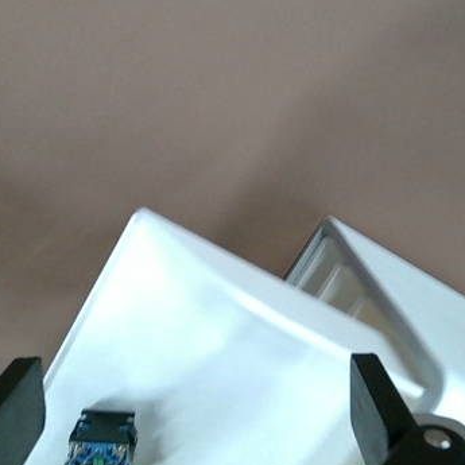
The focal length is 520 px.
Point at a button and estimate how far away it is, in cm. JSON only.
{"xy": [101, 446], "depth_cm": 29.0}
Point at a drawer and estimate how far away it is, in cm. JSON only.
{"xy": [201, 321], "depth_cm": 30.7}
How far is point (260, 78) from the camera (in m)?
0.486
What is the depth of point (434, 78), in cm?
48.8
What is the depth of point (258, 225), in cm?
51.7
